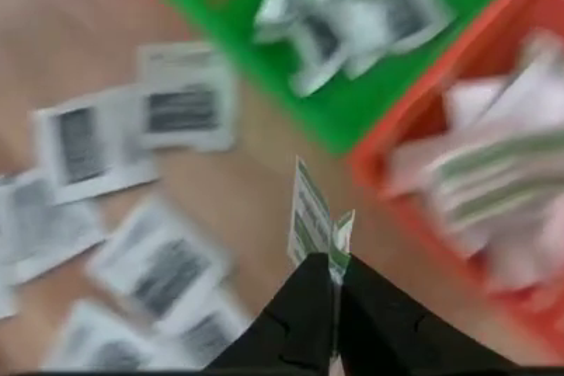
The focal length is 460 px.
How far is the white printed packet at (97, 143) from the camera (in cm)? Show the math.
Actual size ~ 5.3 cm
Edge pixels: (39, 158), (139, 133)
Size in the image = sqrt((139 - 39)**2 + (158 - 133)**2) = 103 px
Distance = focal length * actual size / size in the image = 460 * 5.3 / 103 = 23.7 cm
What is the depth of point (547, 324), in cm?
18.1
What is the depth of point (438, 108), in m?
0.212
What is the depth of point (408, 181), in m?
0.182
